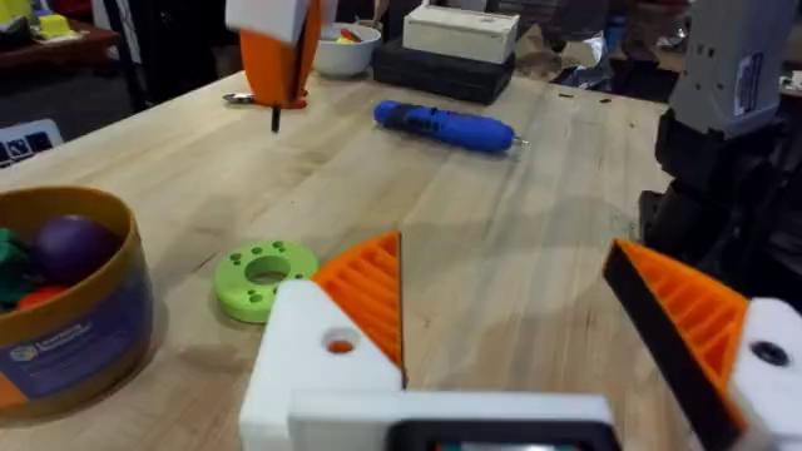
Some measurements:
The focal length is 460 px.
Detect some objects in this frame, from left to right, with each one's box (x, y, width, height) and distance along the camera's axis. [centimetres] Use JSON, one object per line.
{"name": "yellow bowl", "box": [0, 187, 153, 231], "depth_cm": 26.2}
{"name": "red toy vegetable", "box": [16, 286, 50, 23], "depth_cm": 29.1}
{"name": "yellow block", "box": [39, 14, 32, 24], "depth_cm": 136.1}
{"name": "green plastic ring", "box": [214, 241, 104, 82], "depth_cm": 39.1}
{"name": "white bowl", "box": [313, 23, 68, 55], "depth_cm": 81.7}
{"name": "black case", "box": [372, 39, 143, 65], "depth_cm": 78.1}
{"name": "blue electric screwdriver", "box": [373, 100, 155, 54], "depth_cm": 61.3}
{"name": "white box", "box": [402, 5, 117, 59], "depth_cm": 77.1}

